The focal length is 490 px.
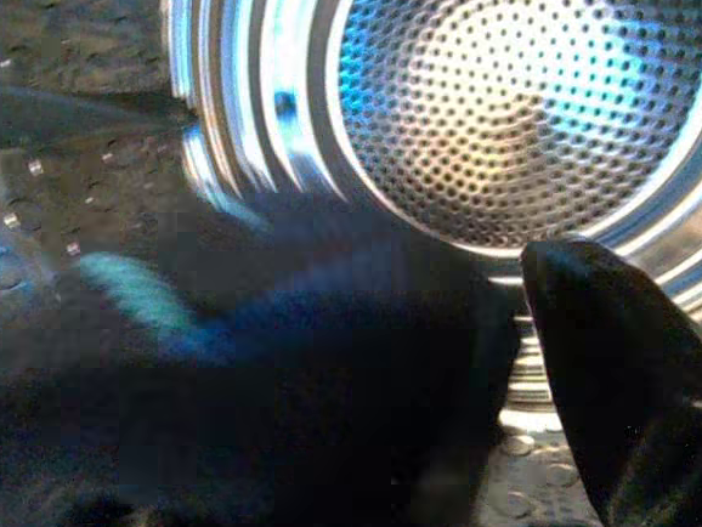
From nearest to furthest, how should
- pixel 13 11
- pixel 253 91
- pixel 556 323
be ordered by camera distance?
pixel 556 323 < pixel 13 11 < pixel 253 91

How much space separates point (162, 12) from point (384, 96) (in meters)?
0.209

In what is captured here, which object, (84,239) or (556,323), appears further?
(84,239)

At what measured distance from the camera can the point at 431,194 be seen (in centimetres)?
47.4

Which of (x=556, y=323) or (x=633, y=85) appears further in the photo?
(x=633, y=85)

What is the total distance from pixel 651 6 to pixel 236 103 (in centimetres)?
35.8

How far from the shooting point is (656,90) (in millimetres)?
383

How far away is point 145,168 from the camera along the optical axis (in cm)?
43.2

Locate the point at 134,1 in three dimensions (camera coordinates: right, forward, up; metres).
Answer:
(-0.181, 0.407, 0.218)

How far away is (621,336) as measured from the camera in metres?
0.068

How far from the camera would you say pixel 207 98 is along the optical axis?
462 mm

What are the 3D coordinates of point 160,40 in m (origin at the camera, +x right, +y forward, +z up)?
(-0.167, 0.430, 0.196)

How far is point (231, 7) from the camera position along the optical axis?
43.8cm

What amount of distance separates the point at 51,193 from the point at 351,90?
280 mm

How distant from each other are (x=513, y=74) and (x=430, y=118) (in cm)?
8.0

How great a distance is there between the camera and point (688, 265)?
403 mm

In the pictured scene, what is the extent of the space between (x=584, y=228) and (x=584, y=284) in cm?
40.6

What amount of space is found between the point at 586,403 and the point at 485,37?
0.423 meters

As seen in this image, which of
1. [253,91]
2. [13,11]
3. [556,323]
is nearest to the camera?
[556,323]

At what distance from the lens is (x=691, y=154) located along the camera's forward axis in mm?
388

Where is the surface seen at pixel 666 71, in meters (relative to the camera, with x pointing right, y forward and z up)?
(0.245, 0.379, 0.150)

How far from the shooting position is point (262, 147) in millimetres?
497
